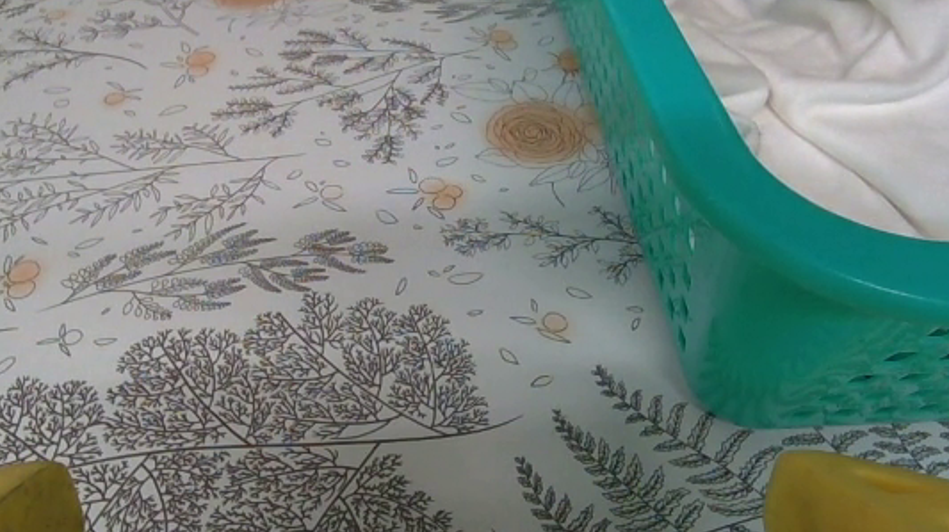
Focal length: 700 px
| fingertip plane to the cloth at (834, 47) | 16 centimetres |
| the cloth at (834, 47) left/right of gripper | right |
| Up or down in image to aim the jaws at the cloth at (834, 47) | up |
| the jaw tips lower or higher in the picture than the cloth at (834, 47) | lower |
